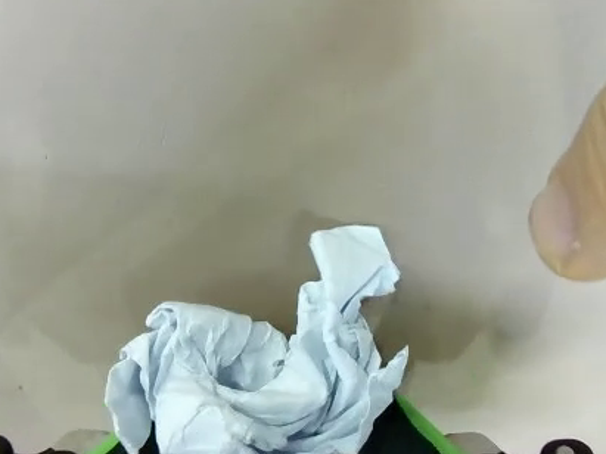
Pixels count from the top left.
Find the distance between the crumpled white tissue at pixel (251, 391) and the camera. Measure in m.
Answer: 0.109
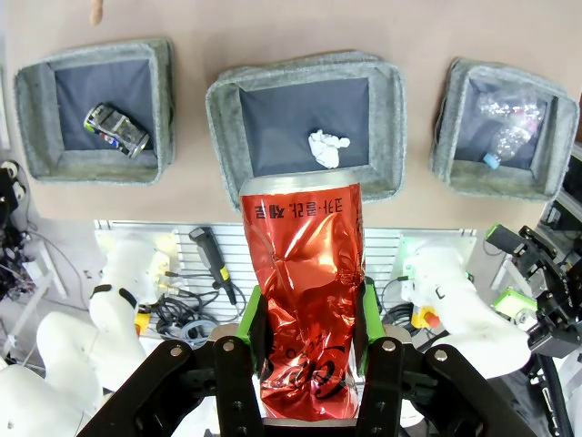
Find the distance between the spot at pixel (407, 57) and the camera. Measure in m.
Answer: 0.495
